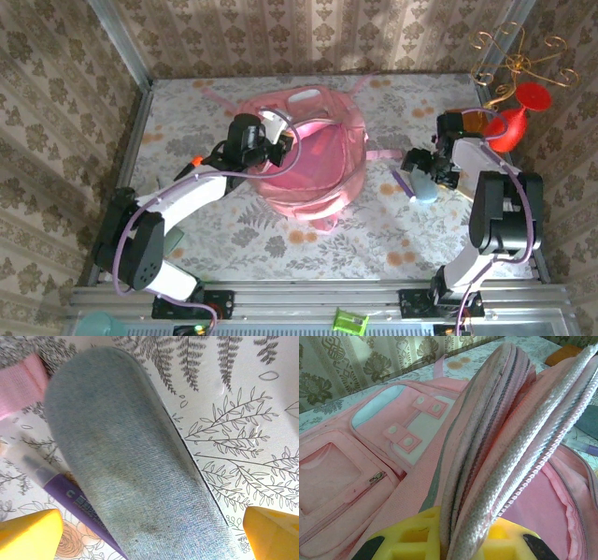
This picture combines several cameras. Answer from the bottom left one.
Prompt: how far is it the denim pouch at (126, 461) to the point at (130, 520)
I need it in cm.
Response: 3.5 centimetres

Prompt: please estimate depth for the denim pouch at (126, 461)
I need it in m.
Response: 0.098 metres

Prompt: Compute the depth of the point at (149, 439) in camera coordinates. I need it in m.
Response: 0.095 metres

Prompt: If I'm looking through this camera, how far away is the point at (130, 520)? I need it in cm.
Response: 10.5 centimetres

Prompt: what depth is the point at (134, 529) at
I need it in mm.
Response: 106 millimetres

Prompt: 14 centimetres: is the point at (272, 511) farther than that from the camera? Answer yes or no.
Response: no

